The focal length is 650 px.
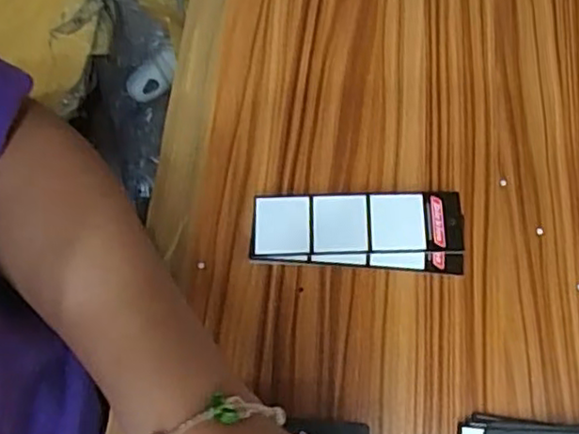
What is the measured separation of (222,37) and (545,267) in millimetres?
260

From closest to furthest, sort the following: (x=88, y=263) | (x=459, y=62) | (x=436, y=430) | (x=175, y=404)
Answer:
(x=175, y=404) < (x=88, y=263) < (x=436, y=430) < (x=459, y=62)

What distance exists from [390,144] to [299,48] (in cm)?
9.4

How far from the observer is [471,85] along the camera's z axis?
41.3 centimetres

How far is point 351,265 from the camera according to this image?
14.25 inches

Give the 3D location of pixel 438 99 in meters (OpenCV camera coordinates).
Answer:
(0.098, -0.077, 0.415)

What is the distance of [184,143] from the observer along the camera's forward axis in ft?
1.34

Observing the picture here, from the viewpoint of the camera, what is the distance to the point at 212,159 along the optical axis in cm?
40.5

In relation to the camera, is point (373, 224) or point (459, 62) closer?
point (373, 224)

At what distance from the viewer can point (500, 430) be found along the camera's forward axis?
0.32 m

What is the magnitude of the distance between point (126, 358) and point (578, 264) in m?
0.26

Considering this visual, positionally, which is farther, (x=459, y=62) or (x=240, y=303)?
(x=459, y=62)

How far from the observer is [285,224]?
1.217 ft

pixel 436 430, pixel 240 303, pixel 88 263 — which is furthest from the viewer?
pixel 240 303

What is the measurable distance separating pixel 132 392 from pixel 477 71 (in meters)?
0.30

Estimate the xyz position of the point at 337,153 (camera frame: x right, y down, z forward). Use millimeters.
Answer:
(31, -39, 400)

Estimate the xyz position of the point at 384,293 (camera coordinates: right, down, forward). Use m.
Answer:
(0.054, 0.043, 0.359)

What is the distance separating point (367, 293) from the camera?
1.182 ft

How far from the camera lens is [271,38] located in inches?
17.39

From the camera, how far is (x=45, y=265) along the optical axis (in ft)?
0.94

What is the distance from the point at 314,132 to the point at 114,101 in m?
0.24

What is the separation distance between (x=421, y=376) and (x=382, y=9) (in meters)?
0.25

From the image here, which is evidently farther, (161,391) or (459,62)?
(459,62)
